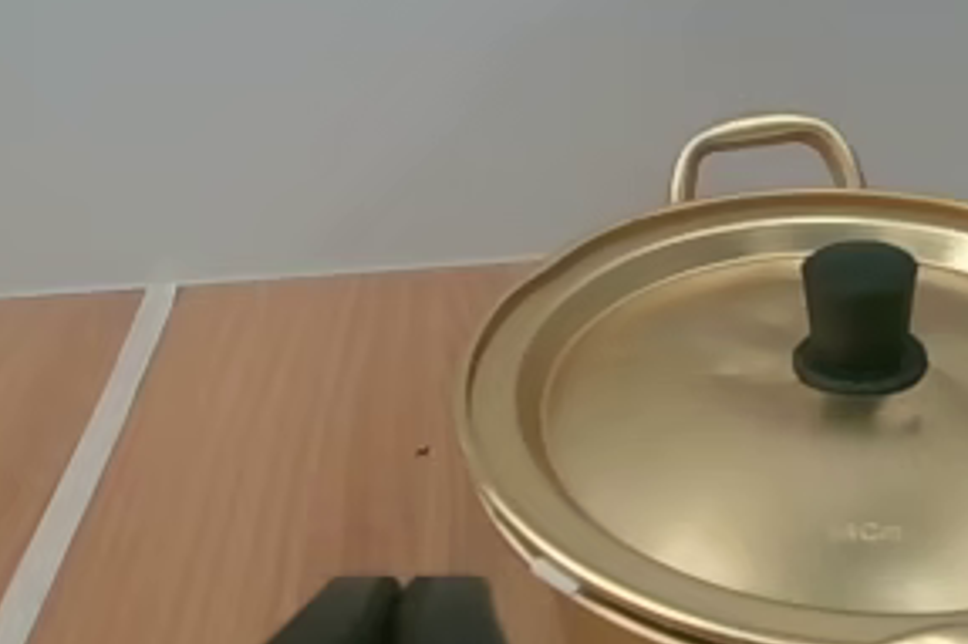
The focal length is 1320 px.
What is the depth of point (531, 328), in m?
0.30
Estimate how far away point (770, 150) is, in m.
0.47
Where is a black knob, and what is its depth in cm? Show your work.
Pixel: (861, 318)
Edges: (860, 241), (860, 396)
Size in the image = 396 - 241 = 155 px
Physical size: about 3.2 cm
Depth = focal length * physical size / size in the image = 1320 * 3.2 / 155 = 27.3 cm
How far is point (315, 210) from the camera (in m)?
0.48
